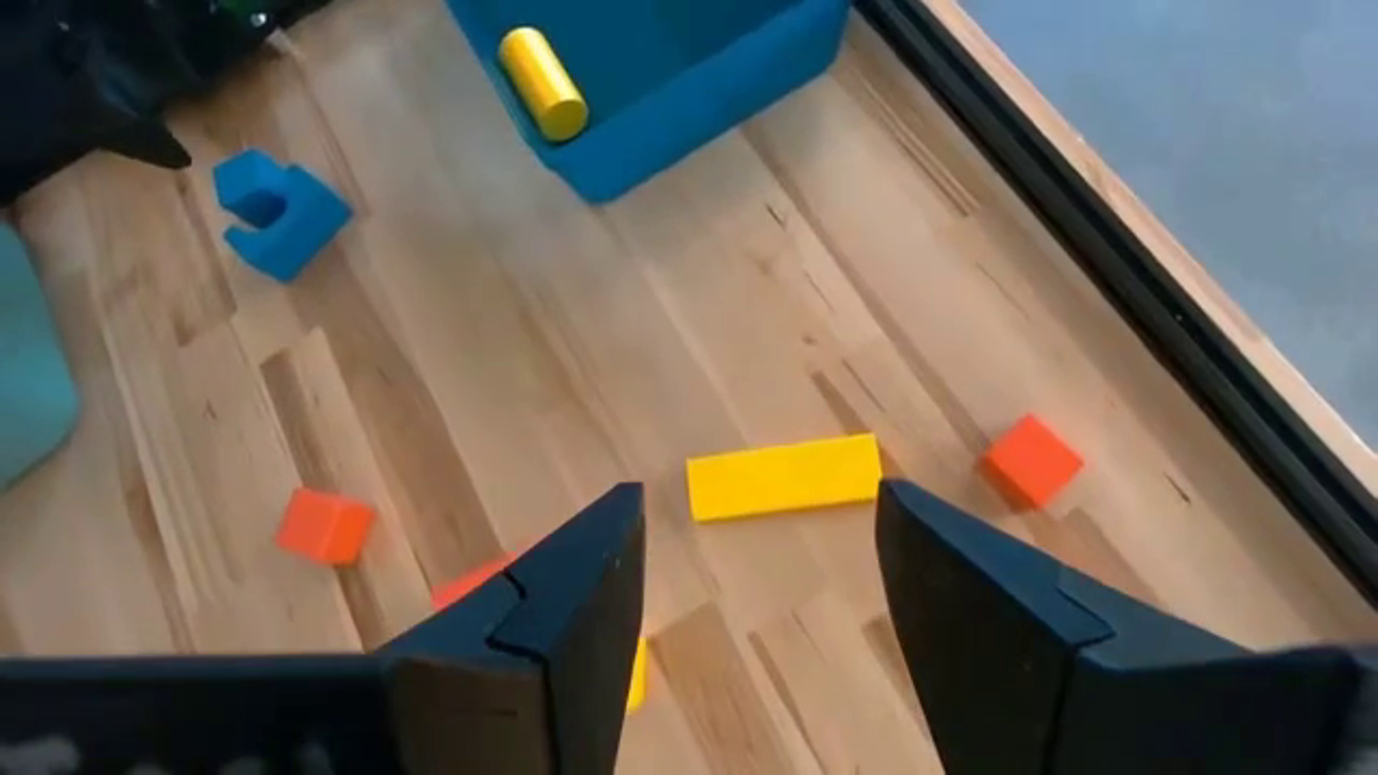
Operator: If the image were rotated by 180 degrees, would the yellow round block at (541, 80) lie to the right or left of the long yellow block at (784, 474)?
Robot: right
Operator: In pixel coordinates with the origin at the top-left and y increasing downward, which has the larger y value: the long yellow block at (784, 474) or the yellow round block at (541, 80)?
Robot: the long yellow block
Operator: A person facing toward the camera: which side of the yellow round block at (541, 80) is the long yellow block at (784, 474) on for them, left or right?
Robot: left
